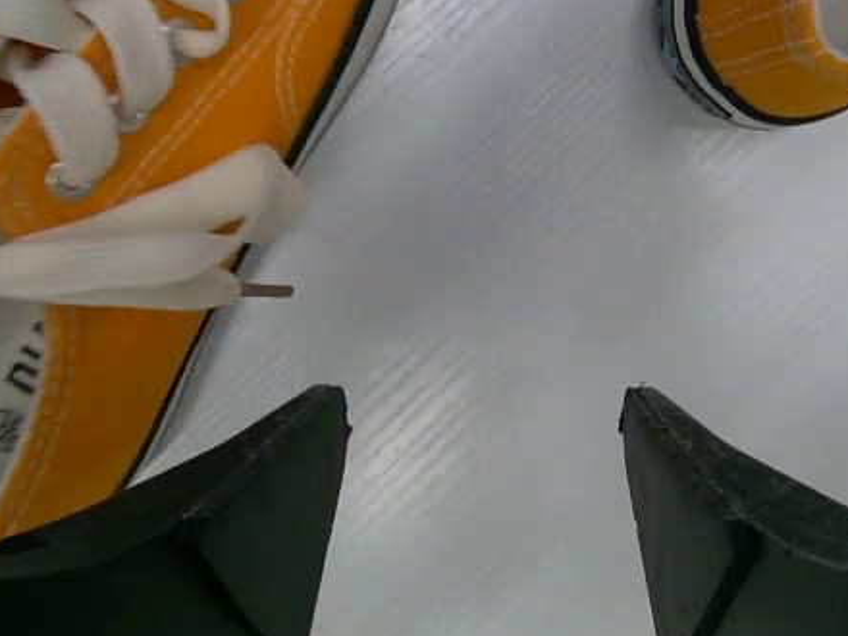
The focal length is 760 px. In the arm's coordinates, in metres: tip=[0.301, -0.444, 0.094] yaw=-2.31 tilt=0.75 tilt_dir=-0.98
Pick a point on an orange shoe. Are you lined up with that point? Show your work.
Orange shoe: pixel (162, 16)
Going straight down, the gripper lands at: (440, 332)
Gap right in the picture ≈ -0.057 m
Gap up in the picture ≈ 0.073 m
Picture right, in the arm's axes = (cos(yaw), sin(yaw)) = (cos(-2.31), sin(-2.31)) = (-0.674, -0.739)
Picture up, in the arm's axes = (-sin(yaw), cos(yaw)) = (0.739, -0.674)
Move = gap right × picture right + gap up × picture up = -0.057 × (-0.674, -0.739) + 0.073 × (0.739, -0.674) = (0.092, -0.007) m
Target = tip + move = (0.301, -0.444) + (0.092, -0.007) = (0.393, -0.451) m
Distance to move = √(0.092² + (-0.007)²) = 0.092 m
Lined up (within 0.02 m)? 0.092 ≥ 0.02, so no
